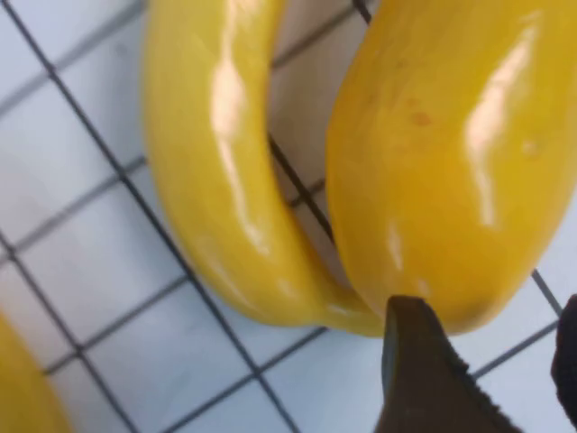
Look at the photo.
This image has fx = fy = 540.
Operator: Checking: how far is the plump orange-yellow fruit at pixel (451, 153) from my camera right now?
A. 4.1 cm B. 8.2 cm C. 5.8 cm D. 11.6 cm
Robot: D.
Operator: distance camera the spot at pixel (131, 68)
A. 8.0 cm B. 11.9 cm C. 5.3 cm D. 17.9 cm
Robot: D.
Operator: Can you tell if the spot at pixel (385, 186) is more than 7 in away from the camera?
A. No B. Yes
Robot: A.
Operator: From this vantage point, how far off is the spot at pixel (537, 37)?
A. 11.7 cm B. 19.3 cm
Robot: A.
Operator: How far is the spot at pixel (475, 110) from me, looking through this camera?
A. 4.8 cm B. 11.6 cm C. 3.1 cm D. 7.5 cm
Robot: B.
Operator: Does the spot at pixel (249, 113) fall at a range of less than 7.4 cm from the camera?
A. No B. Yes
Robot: A.
